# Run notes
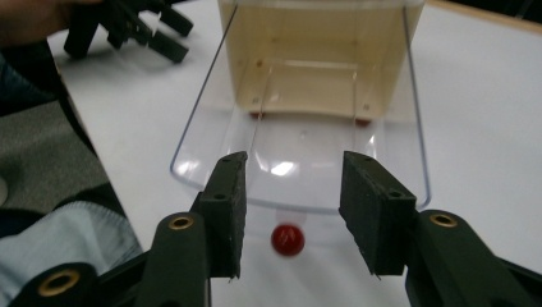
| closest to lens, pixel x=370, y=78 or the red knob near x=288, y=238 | The red knob near x=288, y=238. |
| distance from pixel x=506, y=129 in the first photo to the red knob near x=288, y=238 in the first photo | 0.223 meters. |
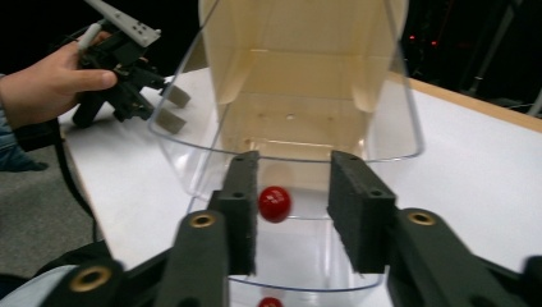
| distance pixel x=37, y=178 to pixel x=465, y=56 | 2.513 meters. |
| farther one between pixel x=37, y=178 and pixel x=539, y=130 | Pixel x=37, y=178. |
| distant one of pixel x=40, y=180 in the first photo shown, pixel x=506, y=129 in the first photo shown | Pixel x=40, y=180 in the first photo shown. |
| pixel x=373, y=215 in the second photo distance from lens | 0.074 meters. |
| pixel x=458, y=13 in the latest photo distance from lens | 1.743 meters. |
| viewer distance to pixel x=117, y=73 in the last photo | 0.324 meters. |
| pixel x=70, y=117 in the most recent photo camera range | 0.398 meters. |
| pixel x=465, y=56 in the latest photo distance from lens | 1.851 meters. |
